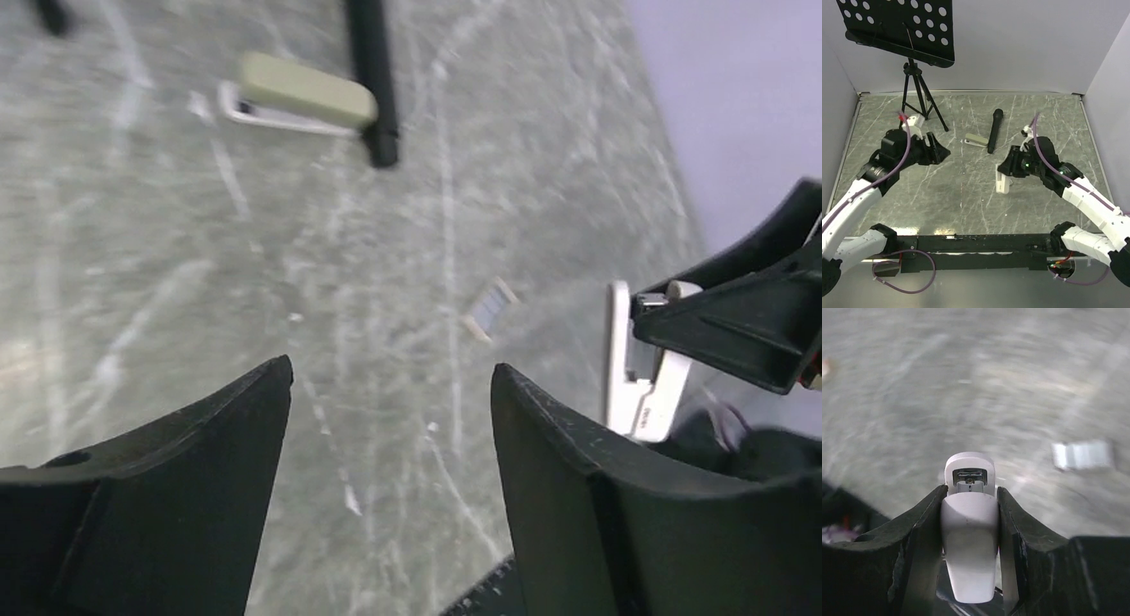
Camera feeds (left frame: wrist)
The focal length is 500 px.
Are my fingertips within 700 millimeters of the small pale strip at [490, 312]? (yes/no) yes
